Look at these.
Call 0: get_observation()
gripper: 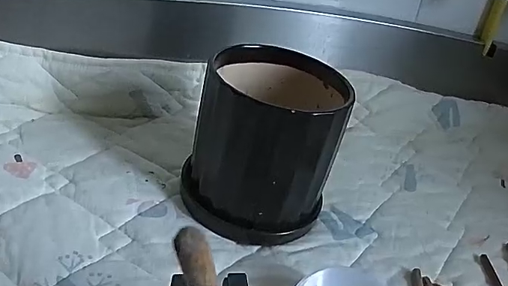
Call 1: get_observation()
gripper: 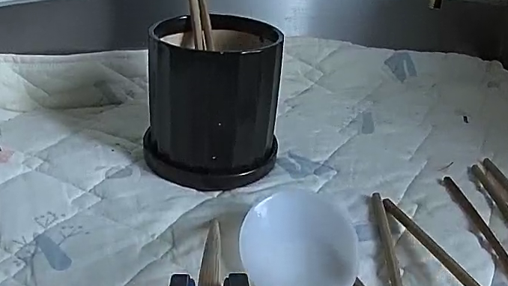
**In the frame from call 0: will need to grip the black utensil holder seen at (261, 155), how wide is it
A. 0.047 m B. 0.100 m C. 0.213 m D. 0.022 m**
B.

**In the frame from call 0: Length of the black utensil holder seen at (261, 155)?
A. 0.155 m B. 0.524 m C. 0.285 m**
A.

